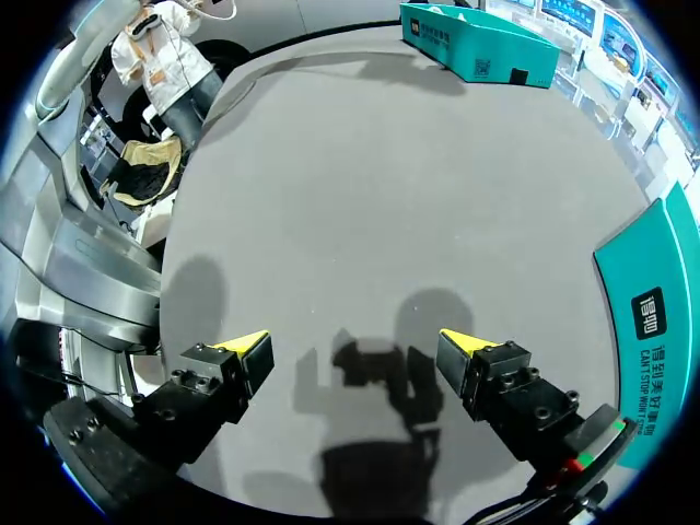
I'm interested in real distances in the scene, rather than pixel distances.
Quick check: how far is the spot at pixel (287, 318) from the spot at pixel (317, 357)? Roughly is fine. The distance is about 50mm.
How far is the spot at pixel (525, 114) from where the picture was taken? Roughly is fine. The spot at pixel (525, 114) sits about 292mm away.
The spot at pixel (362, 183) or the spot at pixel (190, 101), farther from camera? The spot at pixel (190, 101) is further.
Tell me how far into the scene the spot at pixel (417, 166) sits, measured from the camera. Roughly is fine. It's about 271mm away.
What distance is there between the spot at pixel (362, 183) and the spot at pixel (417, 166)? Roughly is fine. About 73mm apart.
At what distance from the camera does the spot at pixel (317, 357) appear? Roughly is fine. It's 204mm away.
